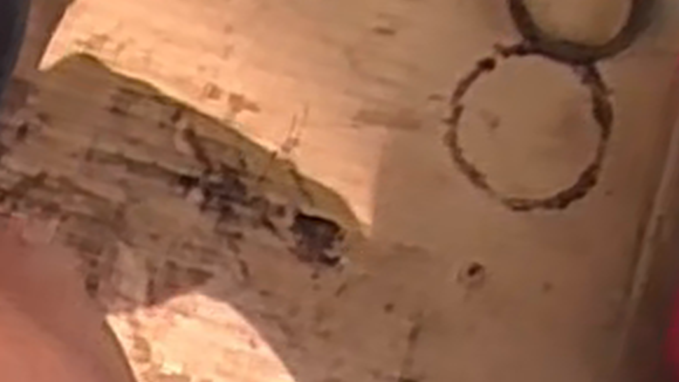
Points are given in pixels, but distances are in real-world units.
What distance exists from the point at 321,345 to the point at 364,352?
15mm

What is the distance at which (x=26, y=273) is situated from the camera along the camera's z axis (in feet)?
0.879

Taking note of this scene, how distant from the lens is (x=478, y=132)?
470 millimetres

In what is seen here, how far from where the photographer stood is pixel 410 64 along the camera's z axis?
0.471 meters

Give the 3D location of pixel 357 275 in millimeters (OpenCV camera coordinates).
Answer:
(6, 29, 459)

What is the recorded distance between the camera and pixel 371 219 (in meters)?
0.461

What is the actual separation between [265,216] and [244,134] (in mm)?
29

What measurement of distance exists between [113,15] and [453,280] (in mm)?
147

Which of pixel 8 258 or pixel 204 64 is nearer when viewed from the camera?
pixel 8 258

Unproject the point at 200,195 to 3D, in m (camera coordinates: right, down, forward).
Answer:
(-0.048, 0.002, 0.459)

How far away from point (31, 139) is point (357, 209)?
0.372ft

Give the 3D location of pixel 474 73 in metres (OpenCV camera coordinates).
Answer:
(0.047, -0.041, 0.474)

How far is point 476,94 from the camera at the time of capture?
472 mm

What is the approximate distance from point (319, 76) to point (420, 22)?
40 millimetres

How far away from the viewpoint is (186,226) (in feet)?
1.498

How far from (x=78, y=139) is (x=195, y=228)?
1.96 inches

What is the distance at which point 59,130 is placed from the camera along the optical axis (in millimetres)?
454

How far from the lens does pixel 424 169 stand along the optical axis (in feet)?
1.526

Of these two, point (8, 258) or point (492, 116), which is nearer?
point (8, 258)

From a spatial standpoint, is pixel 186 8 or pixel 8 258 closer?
pixel 8 258

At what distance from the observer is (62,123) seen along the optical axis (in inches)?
17.91
